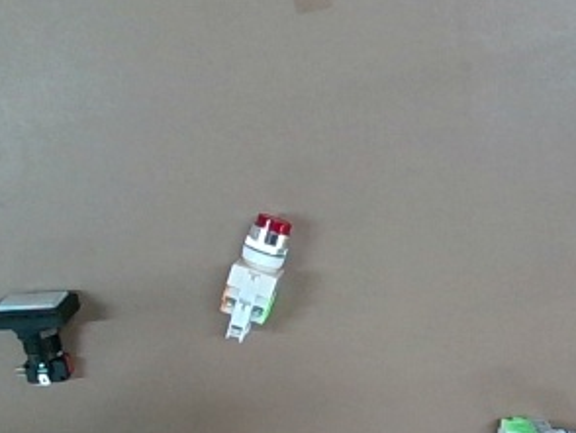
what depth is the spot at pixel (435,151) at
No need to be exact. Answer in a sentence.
The depth is 50 cm.
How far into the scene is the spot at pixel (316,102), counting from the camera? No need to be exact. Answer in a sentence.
Its depth is about 51 cm.
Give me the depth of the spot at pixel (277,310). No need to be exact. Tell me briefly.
Looks like 53 cm.
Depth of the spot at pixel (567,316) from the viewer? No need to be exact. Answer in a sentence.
That's 50 cm.
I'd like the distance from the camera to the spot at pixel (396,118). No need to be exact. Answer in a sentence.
The spot at pixel (396,118) sits about 50 cm away.
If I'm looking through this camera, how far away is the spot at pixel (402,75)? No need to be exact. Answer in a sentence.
I'd estimate 50 cm.
